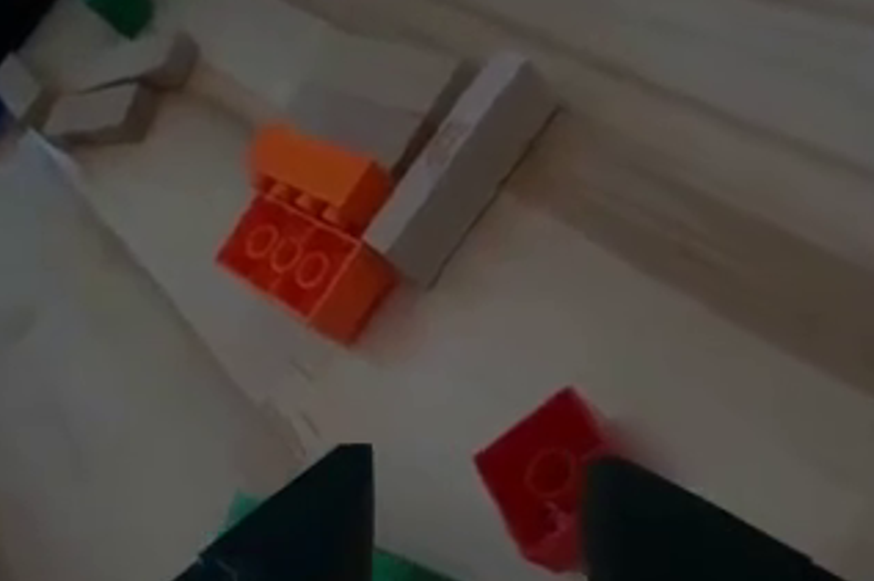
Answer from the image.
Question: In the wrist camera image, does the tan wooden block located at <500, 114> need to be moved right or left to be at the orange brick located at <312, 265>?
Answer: left

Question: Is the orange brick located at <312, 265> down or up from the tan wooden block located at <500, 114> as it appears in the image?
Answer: down

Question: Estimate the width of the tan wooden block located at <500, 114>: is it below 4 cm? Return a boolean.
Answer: true

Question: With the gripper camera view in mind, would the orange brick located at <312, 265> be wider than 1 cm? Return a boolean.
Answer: true

